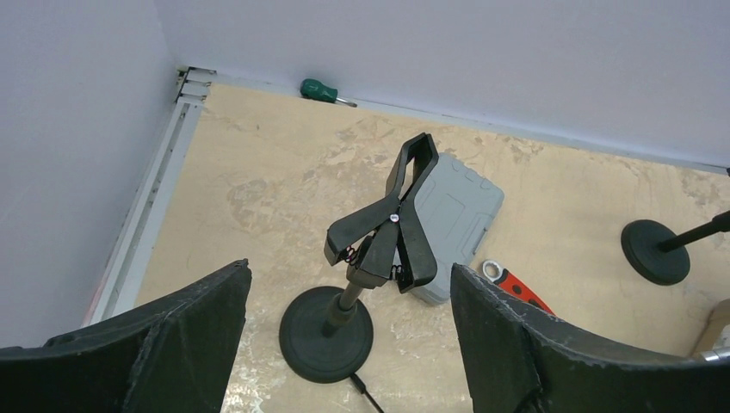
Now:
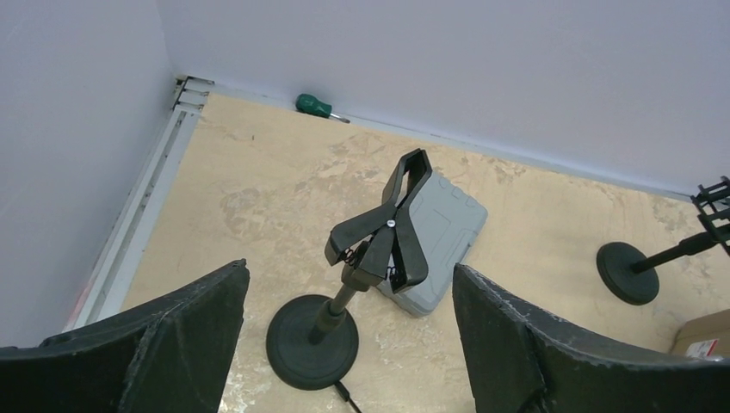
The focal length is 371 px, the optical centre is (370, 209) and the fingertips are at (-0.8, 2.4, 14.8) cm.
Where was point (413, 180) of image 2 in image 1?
[419, 168]
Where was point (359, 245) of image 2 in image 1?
[362, 242]
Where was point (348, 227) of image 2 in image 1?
[346, 225]
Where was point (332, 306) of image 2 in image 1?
[342, 302]
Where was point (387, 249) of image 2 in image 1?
[391, 246]
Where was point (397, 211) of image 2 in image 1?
[401, 203]
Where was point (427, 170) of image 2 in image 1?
[433, 157]
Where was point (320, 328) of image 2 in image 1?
[331, 323]
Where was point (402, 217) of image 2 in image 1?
[406, 210]
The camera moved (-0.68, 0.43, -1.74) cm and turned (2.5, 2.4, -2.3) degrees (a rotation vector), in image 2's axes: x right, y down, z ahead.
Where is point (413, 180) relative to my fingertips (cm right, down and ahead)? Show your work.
In image 1: (419, 168)
Lens distortion: small
With the camera's turn undone = (419, 168) rotated by (-2.5, -2.4, 2.3) degrees = (404, 186)
Parallax in x = 404 - 413 = -9 px, too small to triangulate
Depth ~ 20.8 cm
Right of the camera = (x - centre x) * depth / focal length = (413 - 370) * 20.8 / 371 = 2.4 cm
Down from the camera = (y - centre y) * depth / focal length = (180 - 209) * 20.8 / 371 = -1.6 cm
From the fingertips = (right, down, depth) - fingertips = (2.4, -1.6, 20.8) - (-0.8, 2.4, 14.8) = (3.2, -4.0, 6.0) cm
If I closed now, would that point be between the fingertips? no
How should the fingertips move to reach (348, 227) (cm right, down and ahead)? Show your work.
In image 1: (346, 225)
Lens distortion: small
With the camera's turn undone = (346, 225) rotated by (-2.5, -2.4, 2.3) degrees = (329, 240)
Parallax in x = 329 - 348 = -19 px
Pixels from centre = 329 - 370 = -41 px
Depth = (focal length * move right - pixels from centre * move ahead) / parallax = (371 * (-0.68) - (-41) * (-1.74)) / (-19) = (-252.28 - 71.34) / (-19) = -323.62 / (-19) = 17.0 cm
Right of the camera = (x - centre x) * depth / focal length = (348 - 370) * 17.0 / 371 = -1.0 cm
Down from the camera = (y - centre y) * depth / focal length = (227 - 209) * 17.0 / 371 = 0.8 cm
From the fingertips = (right, down, depth) - fingertips = (-1.0, 0.8, 17.0) - (-0.8, 2.4, 14.8) = (-0.2, -1.6, 2.2) cm
If I closed now, would that point be between the fingertips? no
